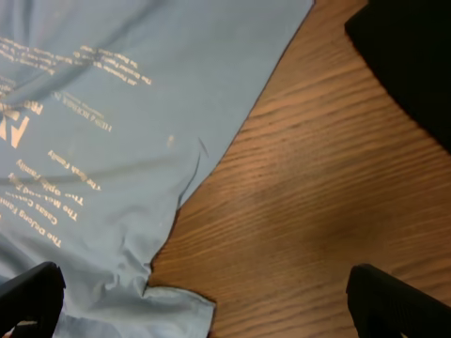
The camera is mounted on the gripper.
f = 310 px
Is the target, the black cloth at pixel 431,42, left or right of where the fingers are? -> Right.
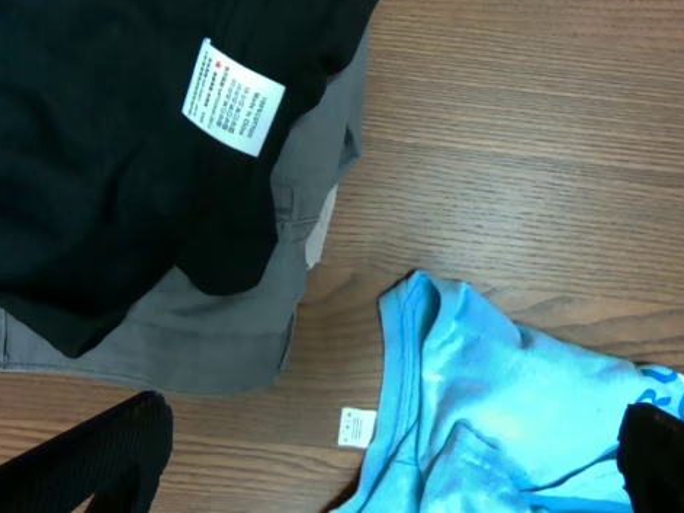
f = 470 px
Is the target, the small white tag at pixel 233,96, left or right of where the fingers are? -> Left.
